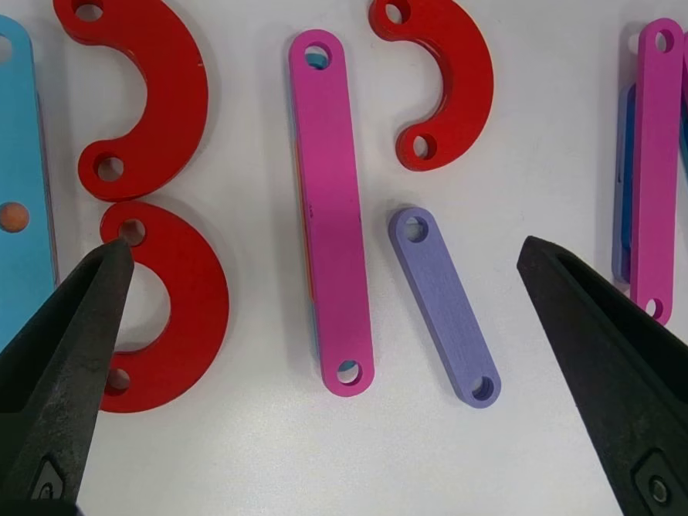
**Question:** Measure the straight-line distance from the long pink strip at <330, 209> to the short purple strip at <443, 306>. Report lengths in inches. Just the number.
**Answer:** 2.3

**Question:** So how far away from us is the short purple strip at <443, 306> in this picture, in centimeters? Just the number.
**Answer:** 19.5

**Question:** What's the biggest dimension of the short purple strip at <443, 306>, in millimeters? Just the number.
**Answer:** 88

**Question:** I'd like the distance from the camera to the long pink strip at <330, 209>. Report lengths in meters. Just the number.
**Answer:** 0.182

